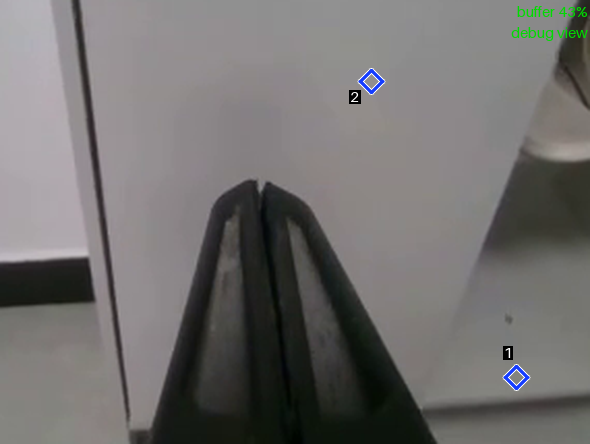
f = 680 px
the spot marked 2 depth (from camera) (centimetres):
31.2
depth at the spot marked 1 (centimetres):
55.6
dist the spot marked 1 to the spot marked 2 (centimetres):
33.6
